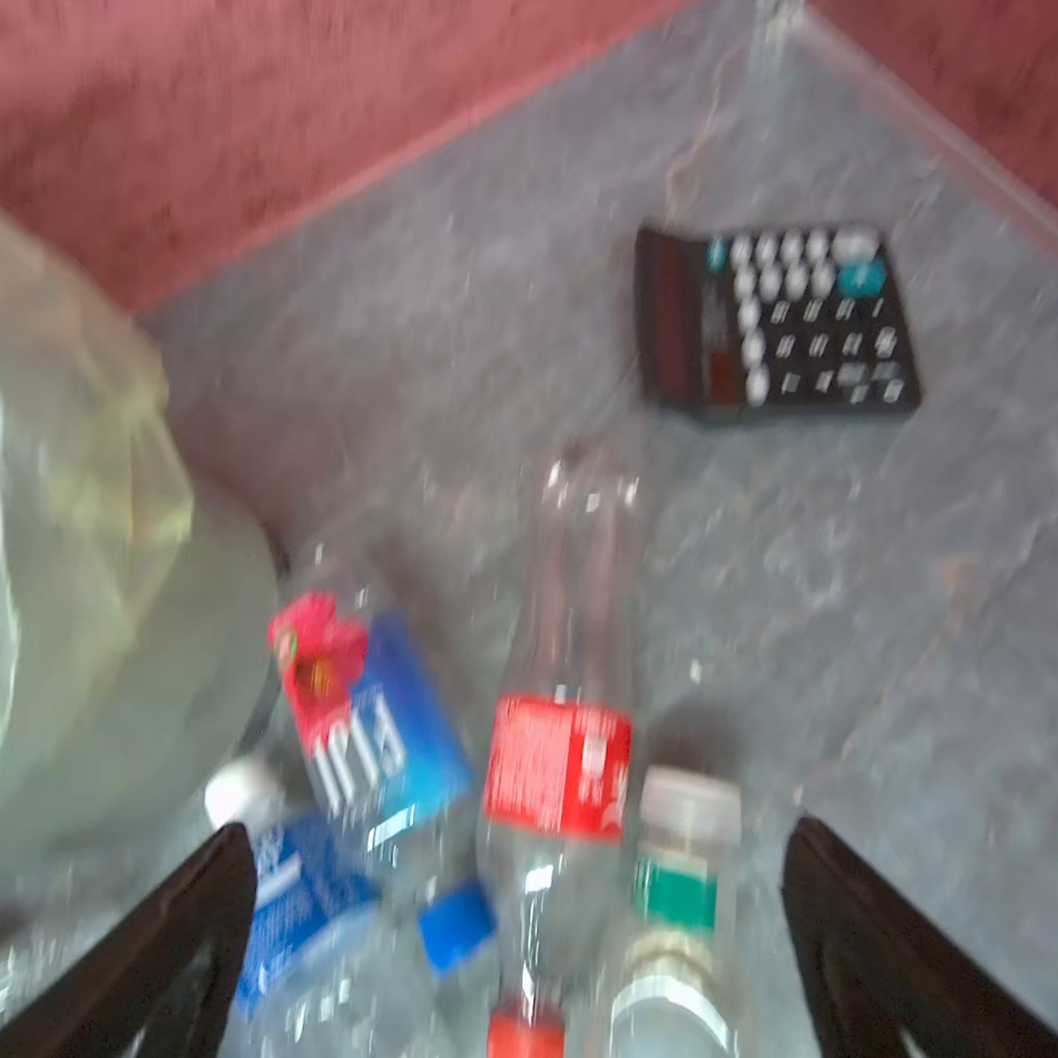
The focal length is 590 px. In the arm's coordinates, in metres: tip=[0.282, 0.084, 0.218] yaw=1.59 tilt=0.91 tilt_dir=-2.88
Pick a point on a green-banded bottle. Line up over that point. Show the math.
Green-banded bottle: pixel (675, 880)
Spot straight below the gripper: (636, 822)
Gap right in the image ≈ 0.015 m
Gap up in the image ≈ -0.018 m
Image right, in the arm's axes = (cos(yaw), sin(yaw)) = (cos(1.59), sin(1.59)) = (-0.019, 1.000)
Image up, in the arm's axes = (-sin(yaw), cos(yaw)) = (-1.000, -0.019)
Move = gap right × image right + gap up × image up = 0.015 × (-0.019, 1.000) + (-0.018) × (-1.000, -0.019) = (0.018, 0.015) m
New position = tip + move = (0.282, 0.084) + (0.018, 0.015) = (0.300, 0.099) m
Distance to move = √(0.018² + 0.015²) = 0.023 m
Already lined up (within 0.02 m)? 0.023 ≥ 0.02, so no
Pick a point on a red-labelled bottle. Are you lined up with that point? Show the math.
Red-labelled bottle: pixel (561, 765)
Spot straight below the gripper: (636, 822)
Gap right in the image ≈ -0.027 m
Gap up in the image ≈ 0.021 m
Image right, in the arm's axes = (cos(yaw), sin(yaw)) = (cos(1.59), sin(1.59)) = (-0.019, 1.000)
Image up, in the arm's axes = (-sin(yaw), cos(yaw)) = (-1.000, -0.019)
Move = gap right × image right + gap up × image up = -0.027 × (-0.019, 1.000) + 0.021 × (-1.000, -0.019) = (-0.020, -0.027) m
New position = tip + move = (0.282, 0.084) + (-0.020, -0.027) = (0.262, 0.057) m
Distance to move = √((-0.020)² + (-0.027)²) = 0.034 m
Lined up (within 0.02 m)? 0.034 ≥ 0.02, so no
